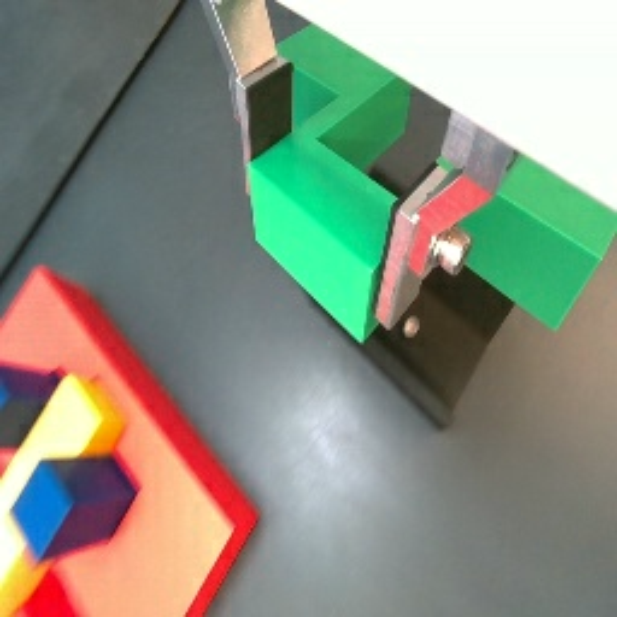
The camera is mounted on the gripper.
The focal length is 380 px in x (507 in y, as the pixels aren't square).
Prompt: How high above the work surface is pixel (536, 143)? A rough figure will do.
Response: It's 226 mm up.

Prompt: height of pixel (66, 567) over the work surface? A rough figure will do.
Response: It's 54 mm up.

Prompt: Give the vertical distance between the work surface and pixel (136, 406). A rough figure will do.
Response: It's 55 mm up.

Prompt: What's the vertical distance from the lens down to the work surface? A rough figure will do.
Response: It's 290 mm up.

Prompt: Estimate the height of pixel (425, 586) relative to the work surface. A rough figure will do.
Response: Its height is 0 mm.

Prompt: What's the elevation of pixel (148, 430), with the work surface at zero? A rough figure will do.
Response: It's 55 mm up.

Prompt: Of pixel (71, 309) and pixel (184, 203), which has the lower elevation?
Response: Pixel (184, 203) is lower.

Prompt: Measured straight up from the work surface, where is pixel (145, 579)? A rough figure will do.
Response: It's 54 mm up.

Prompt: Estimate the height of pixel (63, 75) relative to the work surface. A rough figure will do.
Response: Its height is 40 mm.

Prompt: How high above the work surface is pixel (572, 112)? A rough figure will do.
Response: Its height is 231 mm.

